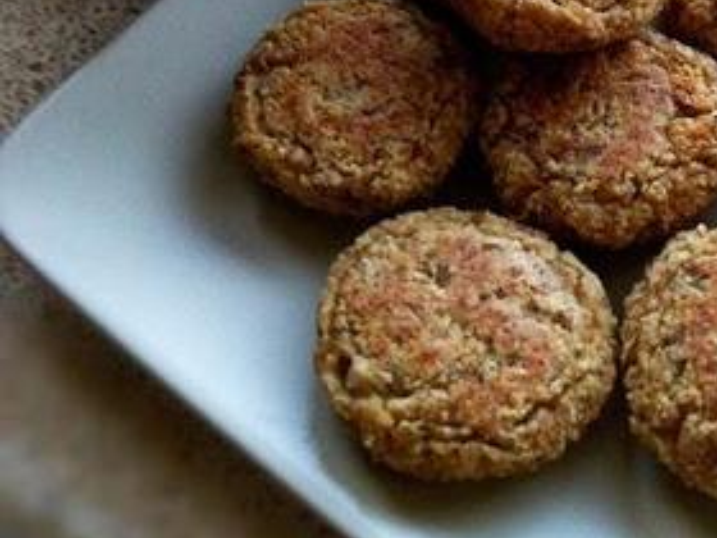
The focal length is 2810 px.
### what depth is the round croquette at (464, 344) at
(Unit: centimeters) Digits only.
50.2

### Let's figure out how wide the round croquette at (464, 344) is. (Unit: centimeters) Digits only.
5.4

